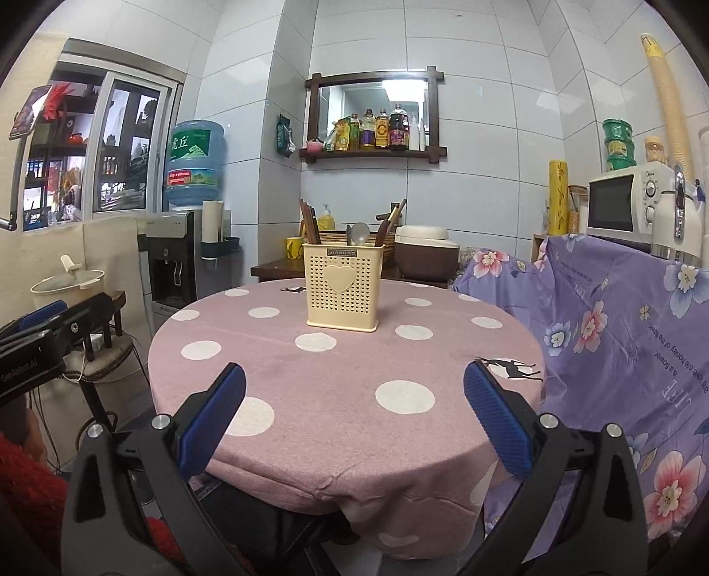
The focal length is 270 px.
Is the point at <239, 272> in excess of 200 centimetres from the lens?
no
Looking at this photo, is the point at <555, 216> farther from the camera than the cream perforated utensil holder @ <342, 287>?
yes
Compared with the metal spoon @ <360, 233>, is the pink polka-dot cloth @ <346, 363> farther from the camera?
no
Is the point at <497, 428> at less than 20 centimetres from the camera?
yes
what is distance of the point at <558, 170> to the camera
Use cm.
89.7 centimetres
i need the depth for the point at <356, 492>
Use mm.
186 millimetres
